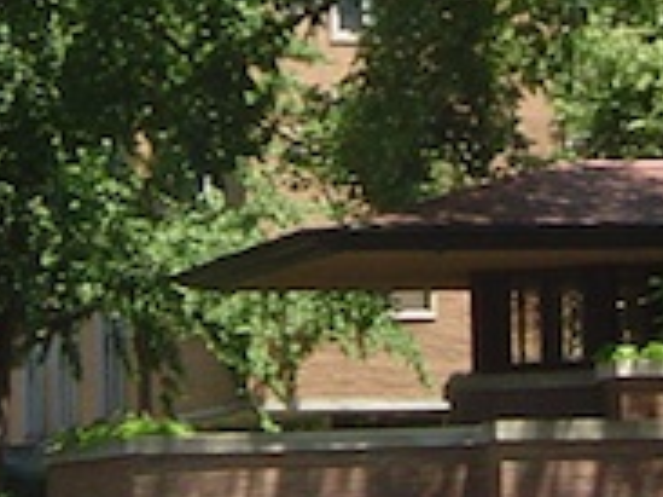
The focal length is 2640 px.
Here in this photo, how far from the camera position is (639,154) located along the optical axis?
42.5 m

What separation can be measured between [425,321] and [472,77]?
7.08 m

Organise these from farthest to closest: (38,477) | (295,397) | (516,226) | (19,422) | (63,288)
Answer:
(19,422) → (38,477) → (295,397) → (63,288) → (516,226)

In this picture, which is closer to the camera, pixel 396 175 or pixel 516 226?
pixel 516 226

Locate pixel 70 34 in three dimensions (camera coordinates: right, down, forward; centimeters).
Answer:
(-327, -269, 3387)

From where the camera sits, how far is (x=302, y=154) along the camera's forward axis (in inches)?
1725

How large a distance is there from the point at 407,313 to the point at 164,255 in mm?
9087

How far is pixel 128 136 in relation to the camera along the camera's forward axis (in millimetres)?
35268

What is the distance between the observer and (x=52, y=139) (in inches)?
1455

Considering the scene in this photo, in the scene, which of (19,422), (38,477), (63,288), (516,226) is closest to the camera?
(516,226)

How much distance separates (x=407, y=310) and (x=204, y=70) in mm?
13760

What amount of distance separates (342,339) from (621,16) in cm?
751

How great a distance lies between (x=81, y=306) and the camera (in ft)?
128

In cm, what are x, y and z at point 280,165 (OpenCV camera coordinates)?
(-84, -140, 4477)

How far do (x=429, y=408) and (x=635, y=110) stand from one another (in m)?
8.25

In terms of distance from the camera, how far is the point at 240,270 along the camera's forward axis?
34.1 metres

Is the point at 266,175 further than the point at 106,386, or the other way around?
the point at 106,386

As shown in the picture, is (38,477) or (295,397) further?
(38,477)

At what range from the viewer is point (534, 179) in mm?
32789

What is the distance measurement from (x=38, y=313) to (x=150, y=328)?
1.88 meters

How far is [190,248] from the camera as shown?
39.8 meters

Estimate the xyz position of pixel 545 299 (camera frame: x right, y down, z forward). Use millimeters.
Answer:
(2715, 641, 33521)

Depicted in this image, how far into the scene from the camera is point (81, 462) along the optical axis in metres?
33.4
